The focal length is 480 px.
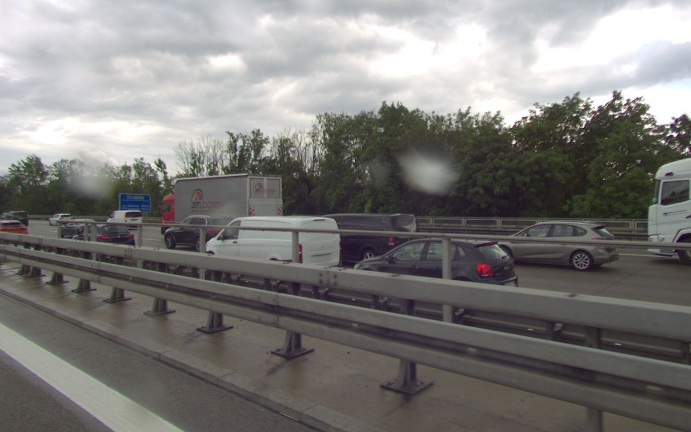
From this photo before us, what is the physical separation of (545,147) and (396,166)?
12.3 meters

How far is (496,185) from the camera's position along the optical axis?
32.6 m

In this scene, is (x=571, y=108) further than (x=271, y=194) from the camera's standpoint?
Yes

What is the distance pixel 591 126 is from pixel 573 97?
179 inches

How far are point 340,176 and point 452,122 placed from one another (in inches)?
1247

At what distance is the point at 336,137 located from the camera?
237ft

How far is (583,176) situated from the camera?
120ft

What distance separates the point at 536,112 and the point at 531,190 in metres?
10.8

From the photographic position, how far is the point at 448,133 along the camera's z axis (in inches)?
1537

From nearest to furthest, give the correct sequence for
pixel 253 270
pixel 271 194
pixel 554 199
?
pixel 253 270, pixel 271 194, pixel 554 199

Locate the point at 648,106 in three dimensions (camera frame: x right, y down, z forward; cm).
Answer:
(2206, -779, 3420)

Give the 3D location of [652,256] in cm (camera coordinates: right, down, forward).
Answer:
(1121, 145, 1732)

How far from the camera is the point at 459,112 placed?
148ft

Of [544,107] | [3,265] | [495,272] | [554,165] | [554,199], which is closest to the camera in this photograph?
[495,272]

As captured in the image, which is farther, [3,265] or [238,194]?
[238,194]

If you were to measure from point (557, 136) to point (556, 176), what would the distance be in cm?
444

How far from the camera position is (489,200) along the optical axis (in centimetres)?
3412

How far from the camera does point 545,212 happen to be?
110 feet

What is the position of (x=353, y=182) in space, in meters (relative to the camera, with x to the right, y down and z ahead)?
(1.23, -4.71, 68.43)

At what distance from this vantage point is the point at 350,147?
215 ft

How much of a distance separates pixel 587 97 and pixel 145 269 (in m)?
36.7

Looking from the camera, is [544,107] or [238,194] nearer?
[238,194]

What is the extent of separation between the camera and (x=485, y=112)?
4698 cm
